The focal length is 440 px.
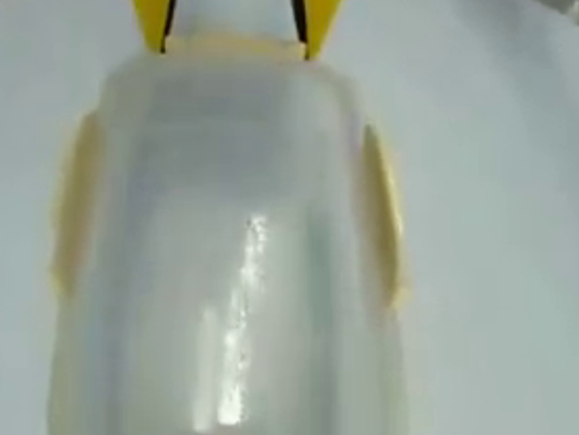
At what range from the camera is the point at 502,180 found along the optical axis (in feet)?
1.00

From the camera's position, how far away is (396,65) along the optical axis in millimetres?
343

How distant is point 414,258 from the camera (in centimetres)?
25.1

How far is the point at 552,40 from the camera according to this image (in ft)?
1.60

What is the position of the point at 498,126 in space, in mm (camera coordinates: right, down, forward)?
(175, -82, 339)

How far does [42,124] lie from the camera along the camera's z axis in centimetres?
24.8

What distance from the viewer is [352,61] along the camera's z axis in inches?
13.03

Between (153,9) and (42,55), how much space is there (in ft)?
0.55

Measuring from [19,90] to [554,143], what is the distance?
436mm

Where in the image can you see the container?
(226,281)

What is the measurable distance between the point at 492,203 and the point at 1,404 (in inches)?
12.66

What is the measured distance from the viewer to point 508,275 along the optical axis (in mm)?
264

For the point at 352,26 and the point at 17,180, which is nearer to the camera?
the point at 17,180

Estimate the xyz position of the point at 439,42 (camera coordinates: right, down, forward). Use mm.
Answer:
(145, -170, 383)

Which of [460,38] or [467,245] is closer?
[467,245]

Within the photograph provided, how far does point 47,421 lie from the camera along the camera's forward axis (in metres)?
0.17

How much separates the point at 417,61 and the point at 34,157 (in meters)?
0.30

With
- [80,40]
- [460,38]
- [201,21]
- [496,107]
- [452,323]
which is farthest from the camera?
[460,38]
